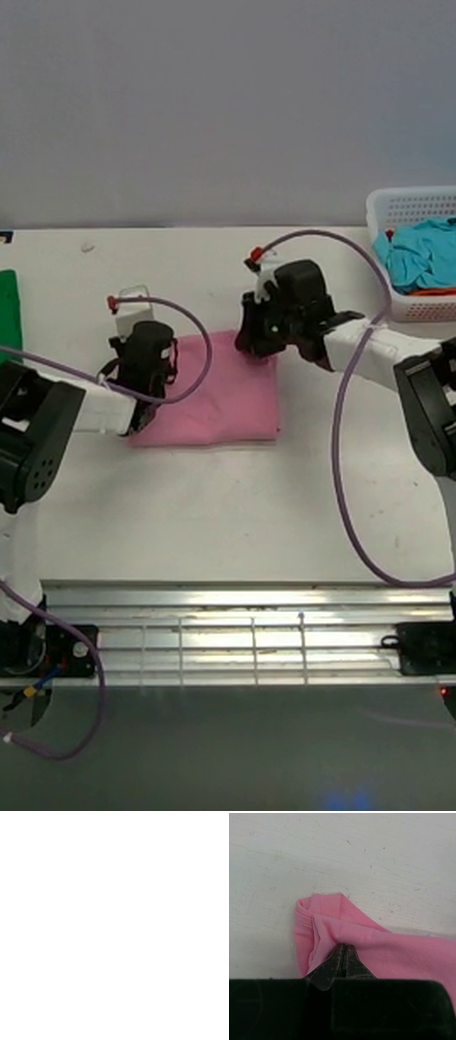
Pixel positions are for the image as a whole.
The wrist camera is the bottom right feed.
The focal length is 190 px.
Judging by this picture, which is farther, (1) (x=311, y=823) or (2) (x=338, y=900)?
(1) (x=311, y=823)

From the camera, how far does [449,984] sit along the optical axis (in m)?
0.151

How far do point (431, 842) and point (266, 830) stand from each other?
0.564ft

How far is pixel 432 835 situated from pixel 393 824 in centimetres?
4.6

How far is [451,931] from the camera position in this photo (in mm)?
174

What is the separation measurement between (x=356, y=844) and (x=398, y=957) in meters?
0.119

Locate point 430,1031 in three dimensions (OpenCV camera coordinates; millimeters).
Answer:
(14, 17, 28)

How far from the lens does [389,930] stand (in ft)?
0.558

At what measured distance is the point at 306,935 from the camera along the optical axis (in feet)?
0.506

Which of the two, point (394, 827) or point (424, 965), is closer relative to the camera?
point (424, 965)

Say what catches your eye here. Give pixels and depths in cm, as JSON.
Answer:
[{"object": "pink cloth", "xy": [418, 955], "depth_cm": 14.9}]

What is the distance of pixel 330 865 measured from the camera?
0.181 m

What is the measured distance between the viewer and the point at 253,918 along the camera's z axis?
163 mm

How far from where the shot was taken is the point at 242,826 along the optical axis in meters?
0.184

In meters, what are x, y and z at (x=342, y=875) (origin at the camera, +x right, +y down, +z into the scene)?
(0.000, -0.048, 0.179)

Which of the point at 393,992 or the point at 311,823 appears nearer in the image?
the point at 393,992

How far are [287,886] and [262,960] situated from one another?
0.068 meters

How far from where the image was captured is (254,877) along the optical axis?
6.76 inches
